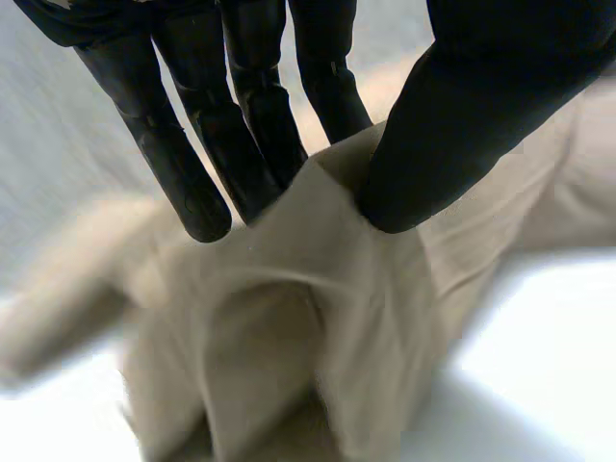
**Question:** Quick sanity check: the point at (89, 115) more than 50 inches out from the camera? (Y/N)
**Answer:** N

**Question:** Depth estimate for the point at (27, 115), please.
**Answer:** 20.9 inches

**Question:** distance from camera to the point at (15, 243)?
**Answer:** 21.1 inches

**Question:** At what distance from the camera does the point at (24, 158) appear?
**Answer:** 21.0 inches

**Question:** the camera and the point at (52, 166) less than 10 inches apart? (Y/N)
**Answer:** N

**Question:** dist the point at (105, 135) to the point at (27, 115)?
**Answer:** 3.9 inches

